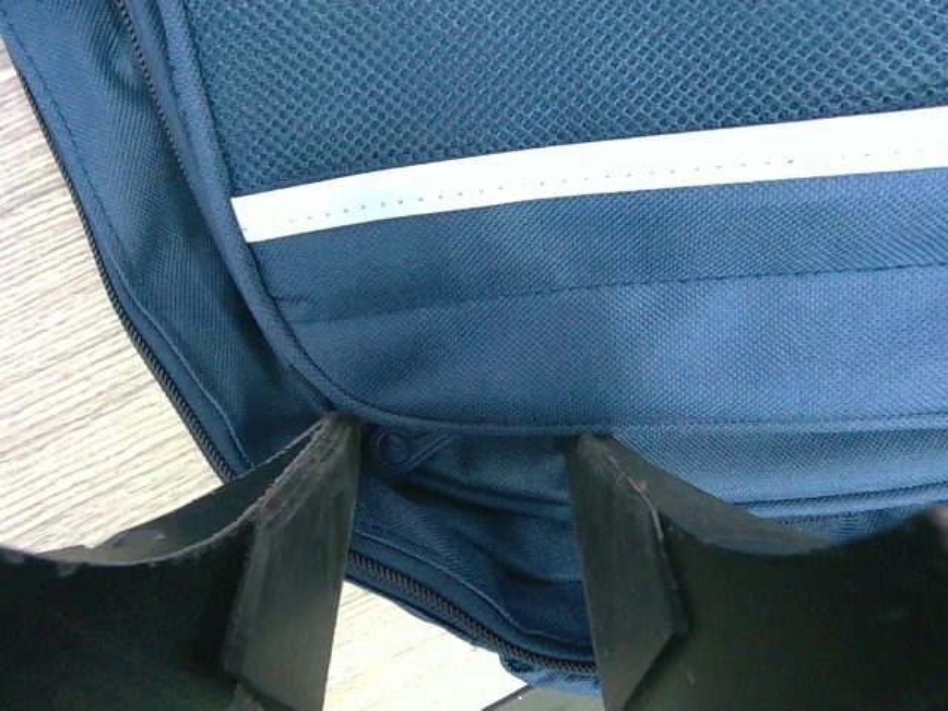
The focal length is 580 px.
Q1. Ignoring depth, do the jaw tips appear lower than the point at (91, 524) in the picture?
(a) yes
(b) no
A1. (b) no

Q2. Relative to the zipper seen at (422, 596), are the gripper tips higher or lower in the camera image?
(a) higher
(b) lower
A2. (a) higher

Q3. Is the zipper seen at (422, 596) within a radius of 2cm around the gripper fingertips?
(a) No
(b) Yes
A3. (a) No

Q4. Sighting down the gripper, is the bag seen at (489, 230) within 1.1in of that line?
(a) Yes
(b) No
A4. (b) No

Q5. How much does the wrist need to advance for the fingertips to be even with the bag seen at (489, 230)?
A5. 0.007m.

